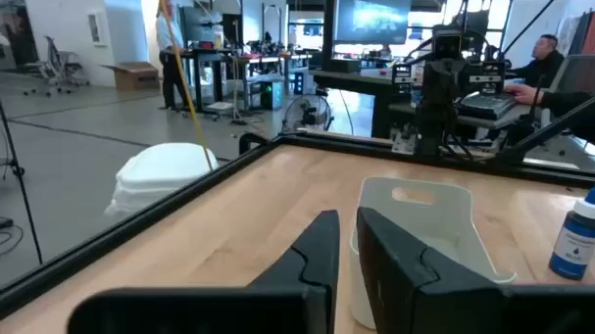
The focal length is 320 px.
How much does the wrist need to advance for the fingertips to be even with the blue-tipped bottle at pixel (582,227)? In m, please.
About 0.213 m, forward only.
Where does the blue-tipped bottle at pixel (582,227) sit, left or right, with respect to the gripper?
right
